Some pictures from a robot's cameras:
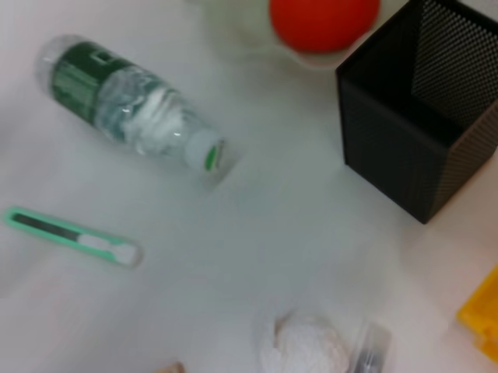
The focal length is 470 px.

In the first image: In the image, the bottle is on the left.
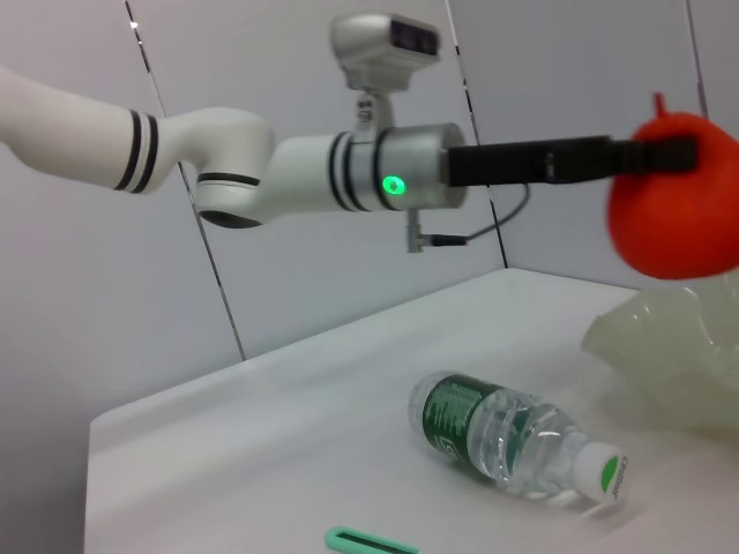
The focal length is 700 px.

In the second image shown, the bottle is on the right.
